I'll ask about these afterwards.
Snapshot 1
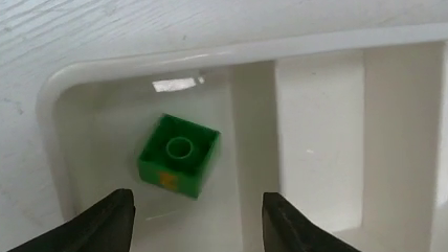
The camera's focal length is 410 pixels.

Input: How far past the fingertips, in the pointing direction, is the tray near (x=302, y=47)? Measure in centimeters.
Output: approx. 3.8 centimeters
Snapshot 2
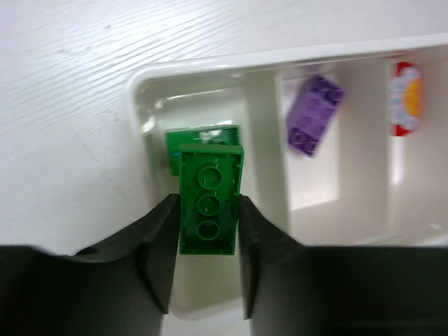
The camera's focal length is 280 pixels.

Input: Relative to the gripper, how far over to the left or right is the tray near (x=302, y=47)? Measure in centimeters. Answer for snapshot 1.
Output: right: 3.7 centimeters
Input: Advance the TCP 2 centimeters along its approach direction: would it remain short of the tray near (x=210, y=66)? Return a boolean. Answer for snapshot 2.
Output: true
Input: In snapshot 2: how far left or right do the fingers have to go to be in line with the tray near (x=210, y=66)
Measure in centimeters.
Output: right: 0.1 centimeters
